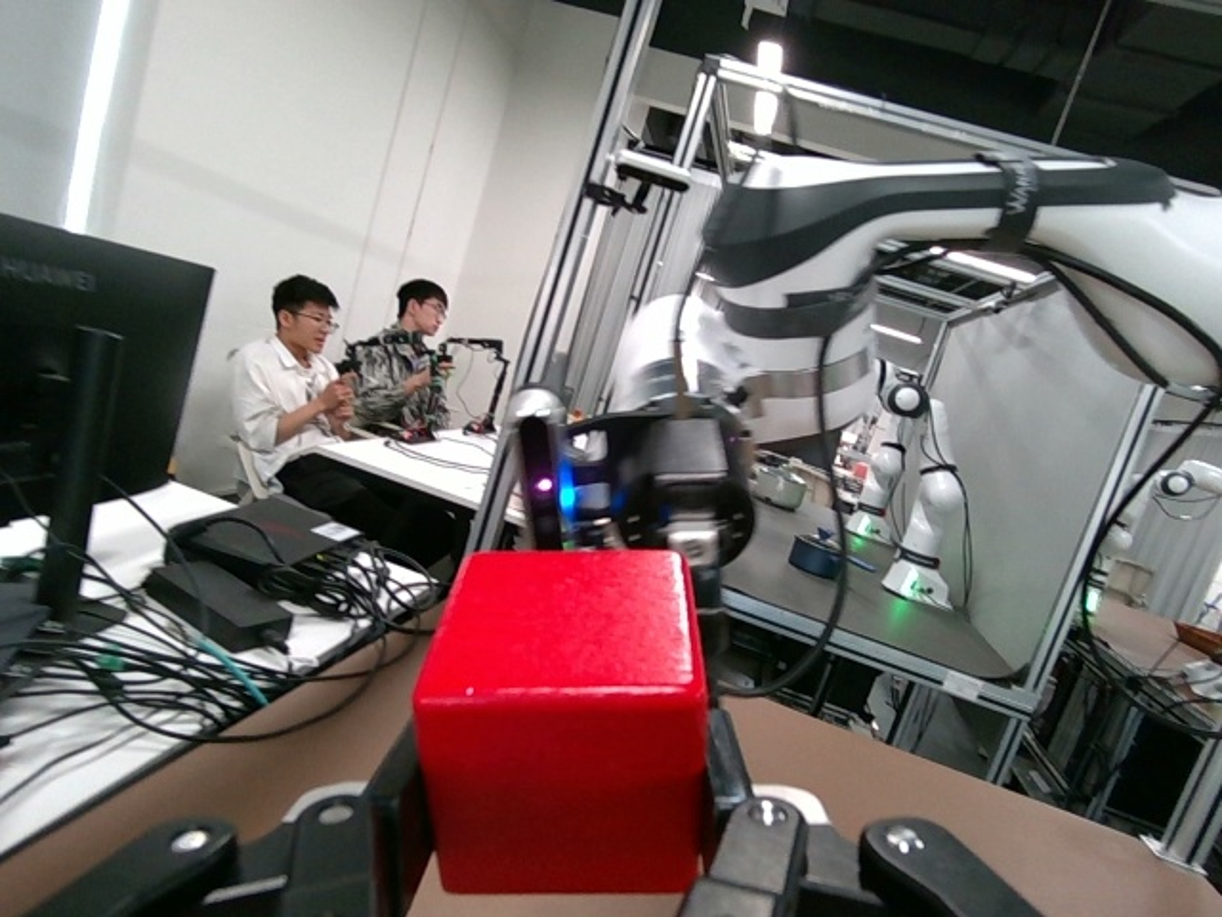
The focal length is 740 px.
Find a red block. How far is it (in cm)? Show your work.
Position in the image: (562, 705)
Edges: (417, 724), (705, 720)
Apparent size = √((705 - 417)² + (724 - 720)²) = 288 px
True size ≈ 4.7 cm
Distance from the camera = focal length × true size / apparent size = 740 × 4.7 / 288 = 12.1 cm
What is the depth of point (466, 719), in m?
0.12
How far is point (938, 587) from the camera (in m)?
2.35
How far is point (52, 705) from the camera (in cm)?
67.2
